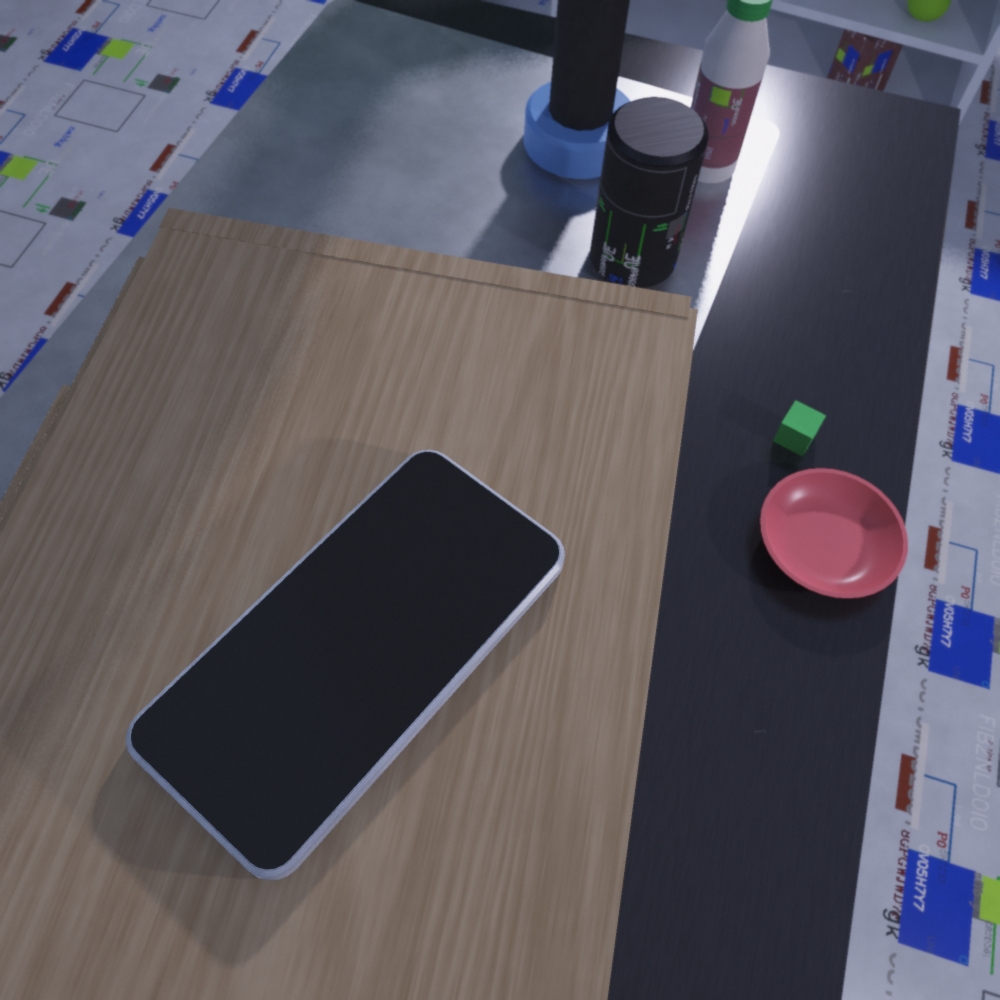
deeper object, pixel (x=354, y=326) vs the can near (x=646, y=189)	the can near (x=646, y=189)
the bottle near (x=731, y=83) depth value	0.71 meters
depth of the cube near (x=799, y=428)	0.65 meters
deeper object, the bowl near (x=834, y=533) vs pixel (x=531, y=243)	pixel (x=531, y=243)
